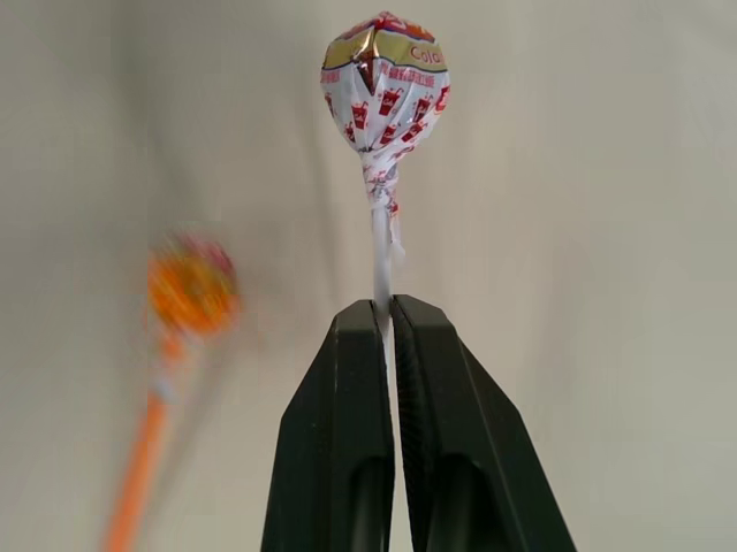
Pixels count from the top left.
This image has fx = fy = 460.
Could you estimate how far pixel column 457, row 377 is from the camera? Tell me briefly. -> Depth: 0.068 meters.
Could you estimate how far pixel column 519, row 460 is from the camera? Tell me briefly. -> Depth: 0.060 meters.
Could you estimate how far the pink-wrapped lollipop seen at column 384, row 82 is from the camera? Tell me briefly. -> Depth: 0.102 meters.
